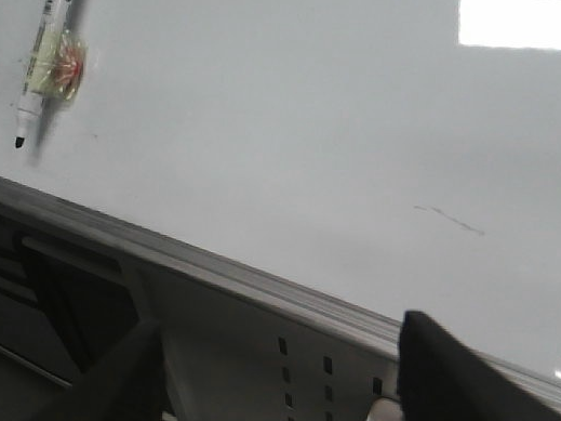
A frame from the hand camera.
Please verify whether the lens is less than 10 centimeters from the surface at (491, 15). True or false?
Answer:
False.
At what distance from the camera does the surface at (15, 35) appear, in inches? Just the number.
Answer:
15.8
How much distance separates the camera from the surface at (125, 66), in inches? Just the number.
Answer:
14.1
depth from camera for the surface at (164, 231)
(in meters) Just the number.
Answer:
0.331
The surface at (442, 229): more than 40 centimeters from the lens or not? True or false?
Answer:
False.
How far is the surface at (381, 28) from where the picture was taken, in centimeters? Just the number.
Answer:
29.4
